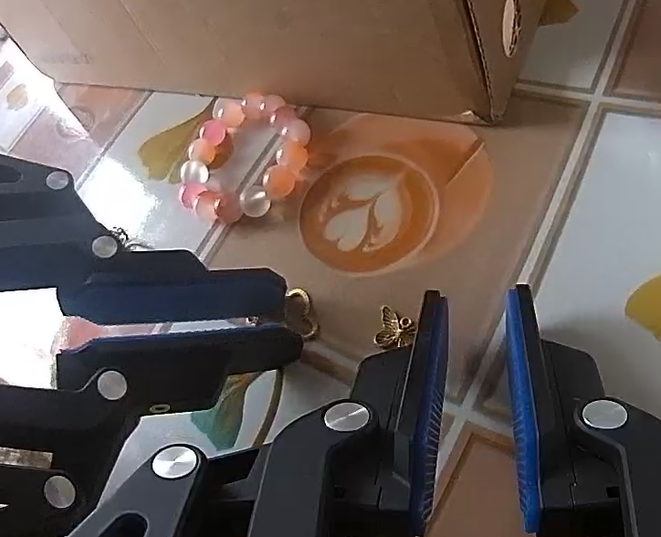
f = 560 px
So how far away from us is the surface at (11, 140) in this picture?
about 29.0cm

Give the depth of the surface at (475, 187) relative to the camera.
about 14.6cm

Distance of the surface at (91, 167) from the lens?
about 23.1cm

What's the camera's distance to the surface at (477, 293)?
about 13.2cm

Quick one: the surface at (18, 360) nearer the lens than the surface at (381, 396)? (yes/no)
no

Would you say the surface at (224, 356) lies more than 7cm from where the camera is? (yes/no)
yes

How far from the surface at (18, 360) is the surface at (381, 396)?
about 16.6cm

